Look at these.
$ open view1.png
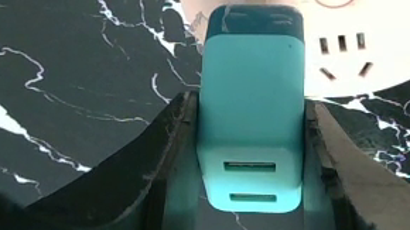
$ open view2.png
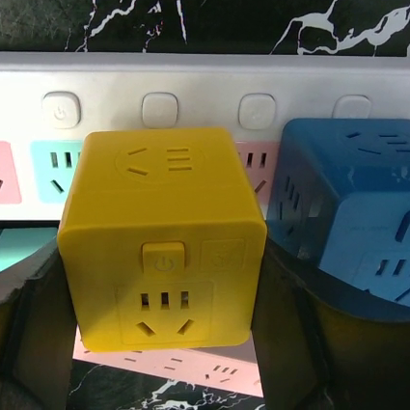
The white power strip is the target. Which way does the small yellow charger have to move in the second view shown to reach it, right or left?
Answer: Left.
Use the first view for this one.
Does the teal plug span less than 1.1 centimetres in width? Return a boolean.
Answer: False
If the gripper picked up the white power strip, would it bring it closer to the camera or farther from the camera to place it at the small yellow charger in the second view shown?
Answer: Closer.
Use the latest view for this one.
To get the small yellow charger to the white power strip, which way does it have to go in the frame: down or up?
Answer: Up.
